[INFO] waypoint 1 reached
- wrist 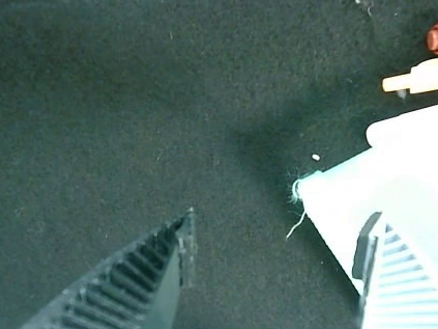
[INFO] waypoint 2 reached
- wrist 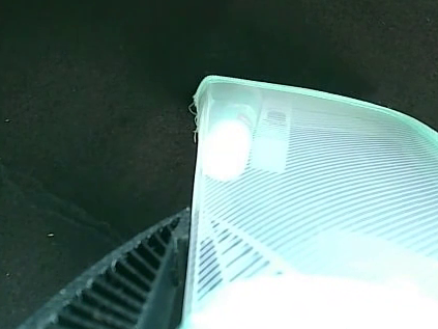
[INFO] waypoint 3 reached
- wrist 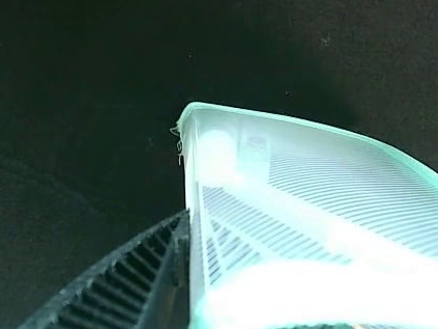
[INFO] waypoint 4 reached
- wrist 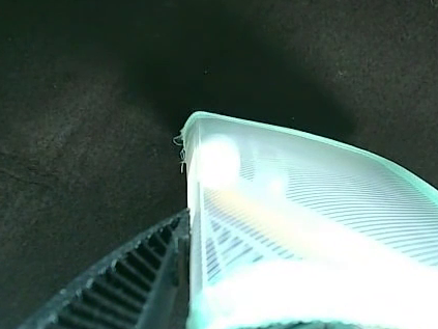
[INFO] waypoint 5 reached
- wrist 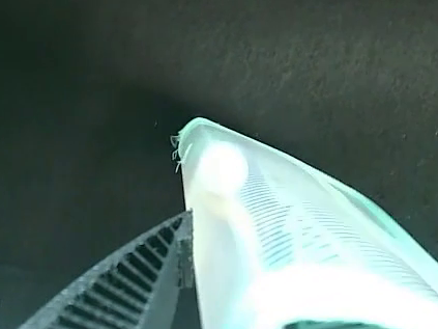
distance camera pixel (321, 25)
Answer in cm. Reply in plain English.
Estimated at 23.4 cm.
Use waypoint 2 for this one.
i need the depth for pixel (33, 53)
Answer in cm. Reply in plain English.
Somewhere near 24.8 cm.
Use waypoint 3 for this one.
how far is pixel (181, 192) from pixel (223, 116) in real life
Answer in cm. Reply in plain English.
Just about 4.4 cm.
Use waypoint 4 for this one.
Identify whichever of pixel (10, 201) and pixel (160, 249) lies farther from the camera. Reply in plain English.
Pixel (10, 201) is more distant.
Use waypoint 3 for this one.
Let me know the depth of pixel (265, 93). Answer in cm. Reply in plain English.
Roughly 22.6 cm from the viewpoint.
